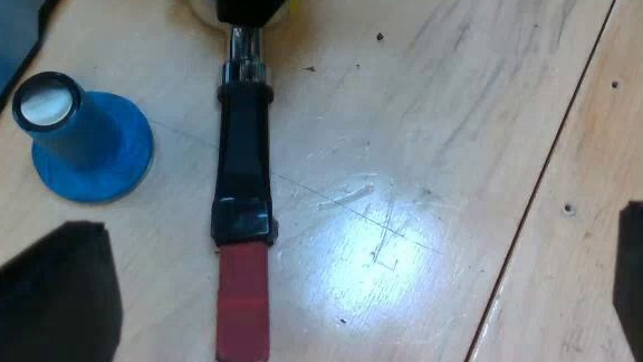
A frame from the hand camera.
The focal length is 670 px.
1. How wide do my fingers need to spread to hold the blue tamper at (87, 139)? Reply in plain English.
Probably around 49 mm.
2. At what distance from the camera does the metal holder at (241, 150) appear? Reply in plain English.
Roughly 293 mm.
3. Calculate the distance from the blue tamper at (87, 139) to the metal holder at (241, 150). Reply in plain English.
I'd say 62 mm.
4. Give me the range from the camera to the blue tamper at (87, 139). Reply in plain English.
I'd say 265 mm.
